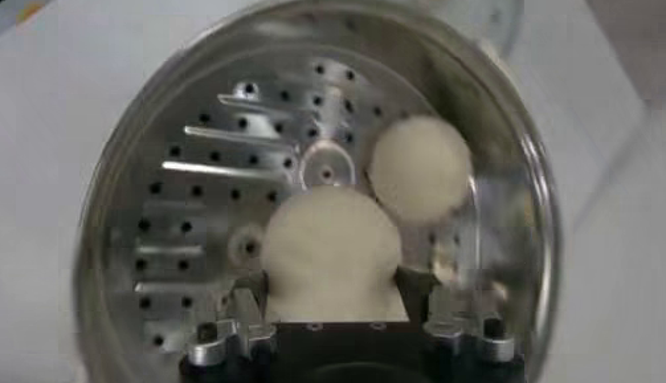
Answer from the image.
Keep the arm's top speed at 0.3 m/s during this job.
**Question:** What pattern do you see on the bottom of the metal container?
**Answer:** Small round holes and raised ridges

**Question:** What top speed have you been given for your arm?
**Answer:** 0.3 m/s

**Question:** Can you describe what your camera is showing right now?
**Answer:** I see two pale, rounded bun-like items in a shiny round metal steamer on a white surface, with one of them at my gripper.

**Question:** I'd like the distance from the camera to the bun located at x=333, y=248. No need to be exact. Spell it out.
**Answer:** Twenty-four centimetres.

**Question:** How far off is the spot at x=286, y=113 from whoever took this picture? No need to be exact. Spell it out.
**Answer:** Thirty centimetres.

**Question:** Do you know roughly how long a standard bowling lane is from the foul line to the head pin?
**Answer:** It is about 18.3 metres, or 60 feet, long.

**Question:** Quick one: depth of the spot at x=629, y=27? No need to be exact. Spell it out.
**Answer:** Ninety-two centimetres.

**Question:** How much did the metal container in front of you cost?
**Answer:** I can't tell its price from a photo.

